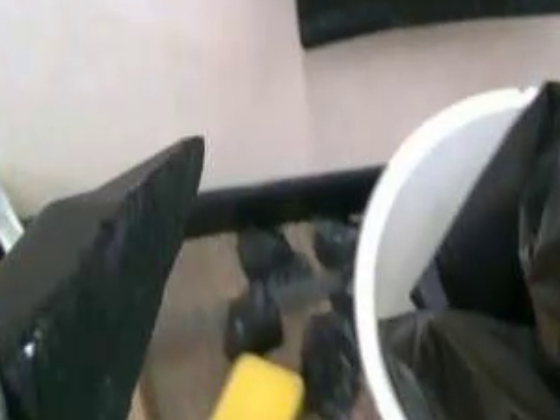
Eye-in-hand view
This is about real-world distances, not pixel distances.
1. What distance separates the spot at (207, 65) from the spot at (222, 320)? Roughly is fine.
193 mm.
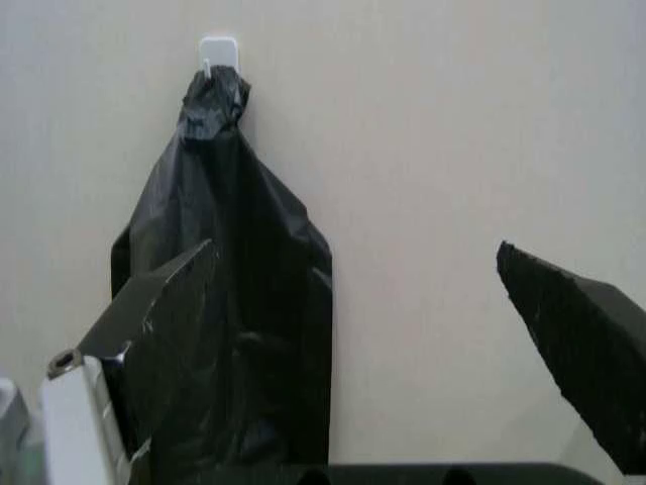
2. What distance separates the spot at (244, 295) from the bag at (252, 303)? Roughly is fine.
13 mm.
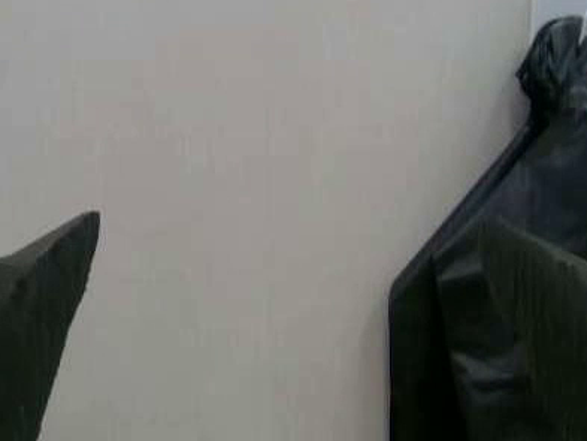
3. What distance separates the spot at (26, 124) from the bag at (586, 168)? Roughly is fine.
468 mm.
